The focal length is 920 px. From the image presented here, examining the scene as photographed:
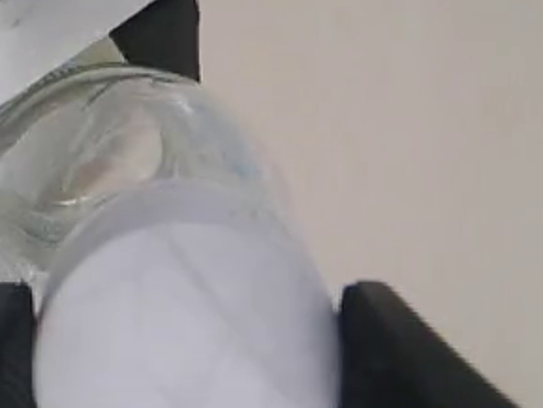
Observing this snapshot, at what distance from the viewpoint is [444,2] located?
0.425 metres

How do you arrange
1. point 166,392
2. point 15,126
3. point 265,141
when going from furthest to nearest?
point 265,141 > point 15,126 > point 166,392

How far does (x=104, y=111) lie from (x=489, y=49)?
0.306m

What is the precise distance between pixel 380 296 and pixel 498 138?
346 mm

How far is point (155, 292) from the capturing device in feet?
0.336

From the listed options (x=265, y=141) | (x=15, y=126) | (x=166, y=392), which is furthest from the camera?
(x=265, y=141)

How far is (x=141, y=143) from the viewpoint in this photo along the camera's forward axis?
0.531ft

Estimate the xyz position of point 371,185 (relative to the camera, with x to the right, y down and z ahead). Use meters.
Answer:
(0.042, -0.008, 0.406)

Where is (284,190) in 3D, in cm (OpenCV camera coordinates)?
(0.5, -0.5, 38.2)

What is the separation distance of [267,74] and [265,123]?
0.067 ft

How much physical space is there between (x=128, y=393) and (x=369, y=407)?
1.10 inches

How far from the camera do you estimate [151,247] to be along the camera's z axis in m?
0.102

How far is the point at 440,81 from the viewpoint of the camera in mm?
424

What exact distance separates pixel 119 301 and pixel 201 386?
13 millimetres

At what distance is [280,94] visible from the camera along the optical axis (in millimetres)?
384

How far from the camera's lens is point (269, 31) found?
0.381 metres

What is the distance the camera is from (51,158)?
0.167m

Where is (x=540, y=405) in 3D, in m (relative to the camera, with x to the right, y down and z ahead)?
(0.120, 0.089, 0.451)

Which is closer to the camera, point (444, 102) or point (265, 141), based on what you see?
point (265, 141)

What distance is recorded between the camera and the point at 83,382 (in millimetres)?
97

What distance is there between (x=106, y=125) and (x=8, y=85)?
0.068 ft

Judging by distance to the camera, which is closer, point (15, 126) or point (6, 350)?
point (6, 350)
